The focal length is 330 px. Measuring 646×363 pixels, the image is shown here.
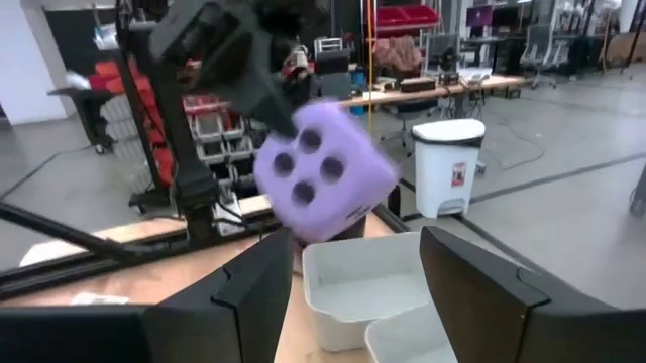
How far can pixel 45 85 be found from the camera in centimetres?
441.3

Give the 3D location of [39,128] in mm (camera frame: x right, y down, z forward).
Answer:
(-4236, -826, 4811)

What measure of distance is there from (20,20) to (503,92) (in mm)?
5746

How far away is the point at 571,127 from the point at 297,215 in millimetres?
4688

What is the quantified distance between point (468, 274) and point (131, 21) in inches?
23.20

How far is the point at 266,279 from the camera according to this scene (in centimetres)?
7.5

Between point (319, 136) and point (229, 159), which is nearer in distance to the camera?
point (319, 136)

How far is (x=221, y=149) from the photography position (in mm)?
2202

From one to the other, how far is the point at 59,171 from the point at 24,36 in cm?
213.9

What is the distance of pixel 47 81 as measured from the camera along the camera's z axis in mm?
4401

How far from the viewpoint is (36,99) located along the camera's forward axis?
4451 mm

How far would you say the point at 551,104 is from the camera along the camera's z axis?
482.6 cm

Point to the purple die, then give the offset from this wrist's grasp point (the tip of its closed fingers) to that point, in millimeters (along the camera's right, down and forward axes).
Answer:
[322,172], offset (-12, -26, 111)

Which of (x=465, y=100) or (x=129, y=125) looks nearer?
(x=129, y=125)

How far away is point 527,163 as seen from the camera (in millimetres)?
2978

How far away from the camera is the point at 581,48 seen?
5499 mm

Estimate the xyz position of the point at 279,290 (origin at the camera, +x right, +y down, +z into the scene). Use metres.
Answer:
(-0.012, 0.028, 0.085)

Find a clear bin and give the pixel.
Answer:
(368, 287)

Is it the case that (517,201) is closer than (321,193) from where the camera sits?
No
